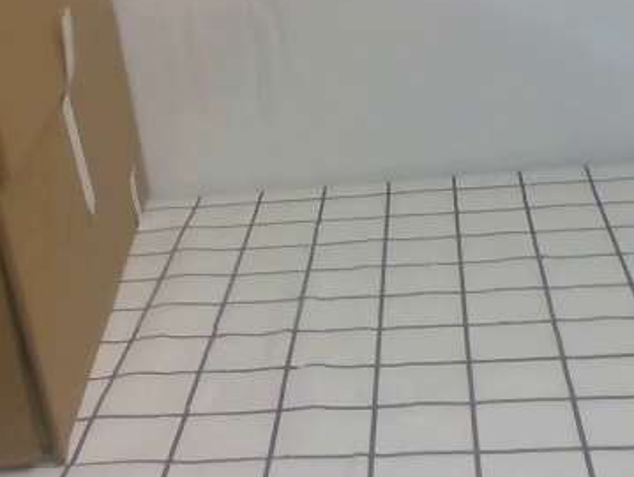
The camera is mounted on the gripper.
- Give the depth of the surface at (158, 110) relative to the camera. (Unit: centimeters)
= 79.6
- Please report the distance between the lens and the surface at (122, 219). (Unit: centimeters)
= 72.1
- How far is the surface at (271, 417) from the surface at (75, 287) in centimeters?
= 13.0
